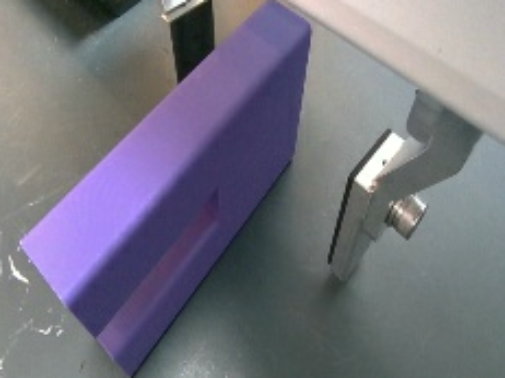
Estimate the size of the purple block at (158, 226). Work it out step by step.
True size ≈ 9.7 cm
Opposite edges: (73, 312), (302, 83)
Apparent size = √((302 - 73)² + (312 - 83)²) = 324 px
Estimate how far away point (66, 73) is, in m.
0.182
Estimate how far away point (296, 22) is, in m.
0.115
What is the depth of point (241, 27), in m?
0.114
